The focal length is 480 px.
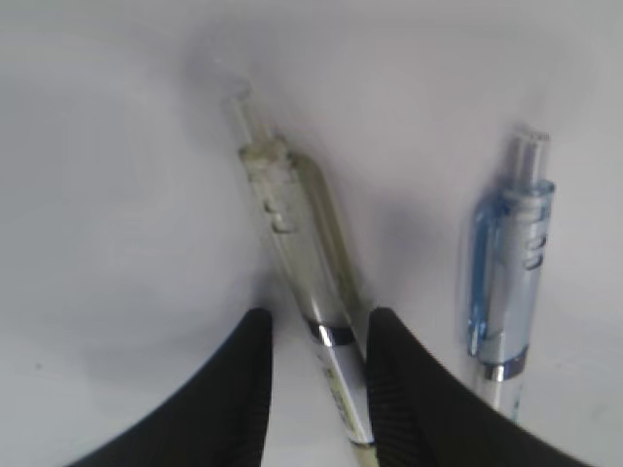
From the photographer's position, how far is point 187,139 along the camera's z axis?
0.105m

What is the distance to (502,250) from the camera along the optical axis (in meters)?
0.116

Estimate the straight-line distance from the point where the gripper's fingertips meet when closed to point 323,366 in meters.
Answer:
0.009

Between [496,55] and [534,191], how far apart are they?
0.106ft

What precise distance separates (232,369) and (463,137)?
0.234ft

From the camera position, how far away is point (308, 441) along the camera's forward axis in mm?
140

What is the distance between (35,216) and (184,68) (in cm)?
4.8

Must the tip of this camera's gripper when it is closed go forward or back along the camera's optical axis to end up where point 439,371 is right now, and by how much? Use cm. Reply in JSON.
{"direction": "back", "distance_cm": 3.3}

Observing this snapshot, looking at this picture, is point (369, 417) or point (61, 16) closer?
point (61, 16)

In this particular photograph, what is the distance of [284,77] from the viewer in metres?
0.102

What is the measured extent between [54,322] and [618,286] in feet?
0.481

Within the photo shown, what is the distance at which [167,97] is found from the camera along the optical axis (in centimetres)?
10.1

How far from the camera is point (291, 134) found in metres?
0.106

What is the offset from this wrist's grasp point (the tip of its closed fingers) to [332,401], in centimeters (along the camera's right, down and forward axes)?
(0.4, 2.0, 1.5)

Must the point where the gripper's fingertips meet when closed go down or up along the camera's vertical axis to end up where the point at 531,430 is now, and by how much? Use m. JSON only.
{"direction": "down", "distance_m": 0.033}

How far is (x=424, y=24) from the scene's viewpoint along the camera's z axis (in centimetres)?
10.1

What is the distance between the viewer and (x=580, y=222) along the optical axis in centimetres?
12.2

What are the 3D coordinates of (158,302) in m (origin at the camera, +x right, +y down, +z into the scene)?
(-0.038, 0.021, 0.119)

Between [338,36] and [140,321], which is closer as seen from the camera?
[338,36]

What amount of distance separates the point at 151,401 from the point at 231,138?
0.075 metres

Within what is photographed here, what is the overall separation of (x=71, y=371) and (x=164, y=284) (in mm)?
35

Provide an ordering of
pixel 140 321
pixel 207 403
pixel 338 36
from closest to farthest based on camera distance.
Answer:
1. pixel 207 403
2. pixel 338 36
3. pixel 140 321

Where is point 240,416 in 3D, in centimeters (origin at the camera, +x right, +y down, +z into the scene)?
(-1.2, 3.3, 7.9)

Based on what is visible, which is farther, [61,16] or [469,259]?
[469,259]

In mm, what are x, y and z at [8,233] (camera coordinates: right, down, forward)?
(-68, 4, 109)

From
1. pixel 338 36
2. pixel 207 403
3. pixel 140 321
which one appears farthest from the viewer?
pixel 140 321

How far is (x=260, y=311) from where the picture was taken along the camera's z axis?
0.116m
